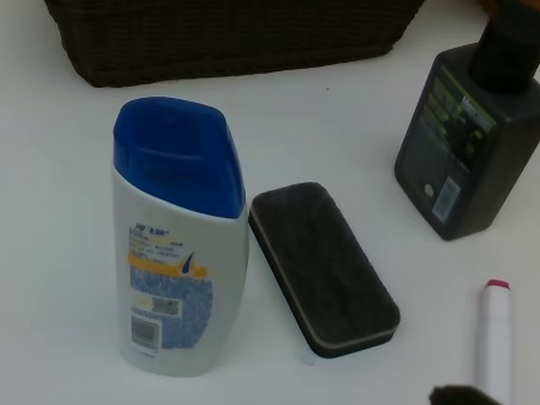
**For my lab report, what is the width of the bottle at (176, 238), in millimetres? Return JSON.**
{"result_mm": 56}

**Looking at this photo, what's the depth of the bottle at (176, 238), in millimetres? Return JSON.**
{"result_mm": 304}

